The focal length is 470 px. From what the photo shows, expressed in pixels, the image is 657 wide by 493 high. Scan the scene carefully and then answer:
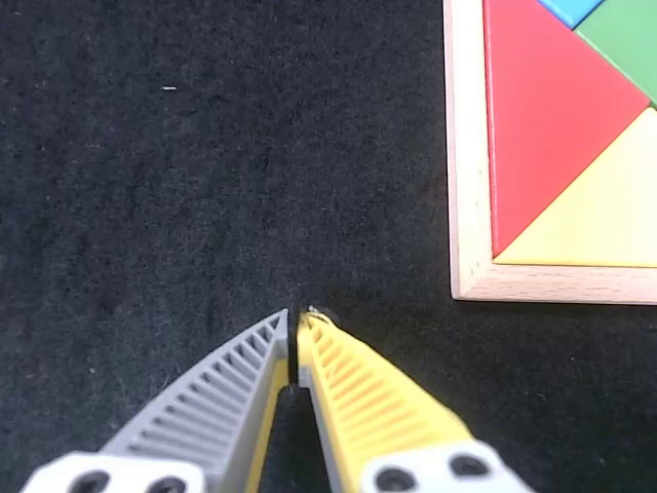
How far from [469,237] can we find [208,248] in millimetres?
79

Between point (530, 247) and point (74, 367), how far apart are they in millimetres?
140

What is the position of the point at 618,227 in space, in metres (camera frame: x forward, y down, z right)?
(0.137, -0.004, 0.088)

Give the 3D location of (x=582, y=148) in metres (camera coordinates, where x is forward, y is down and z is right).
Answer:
(0.140, -0.028, 0.079)

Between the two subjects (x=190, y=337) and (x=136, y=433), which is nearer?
(x=136, y=433)

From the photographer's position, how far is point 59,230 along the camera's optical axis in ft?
0.48

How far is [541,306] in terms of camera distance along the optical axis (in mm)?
139

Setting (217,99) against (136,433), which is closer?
(136,433)

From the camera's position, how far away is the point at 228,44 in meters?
0.15

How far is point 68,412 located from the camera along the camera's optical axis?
140mm

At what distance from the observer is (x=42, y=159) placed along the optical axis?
149 millimetres

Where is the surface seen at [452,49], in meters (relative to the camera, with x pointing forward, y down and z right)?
(0.144, -0.059, 0.041)

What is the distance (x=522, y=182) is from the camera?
0.455ft

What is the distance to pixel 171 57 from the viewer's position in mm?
152

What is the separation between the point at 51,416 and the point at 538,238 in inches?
6.05

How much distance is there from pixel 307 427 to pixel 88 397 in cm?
6.6

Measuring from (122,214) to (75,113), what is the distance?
0.121 feet

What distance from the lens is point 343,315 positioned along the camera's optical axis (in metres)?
0.14

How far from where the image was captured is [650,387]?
0.14 meters

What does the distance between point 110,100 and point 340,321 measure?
102mm

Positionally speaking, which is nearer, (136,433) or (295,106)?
(136,433)
